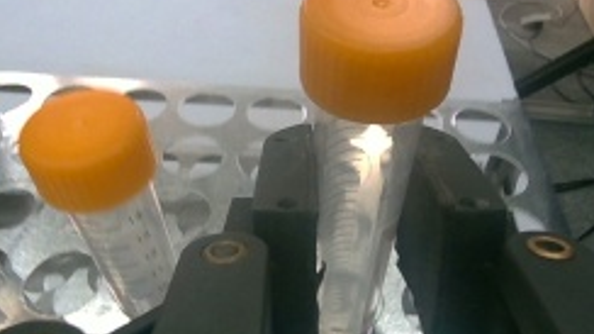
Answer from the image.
If a visual-servo error is the orange-capped tube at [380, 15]'s pixel position minus the cap at [83, 140]'s, does the x part of that error point right or left? -> Right.
Once the picture is rotated 180 degrees, which would have the smaller top-origin y pixel value, the cap at [83, 140] or the orange-capped tube? -> The cap.
From the camera's angle, does the orange-capped tube head right if it's pushed away from the cap at [83, 140]? -> Yes.
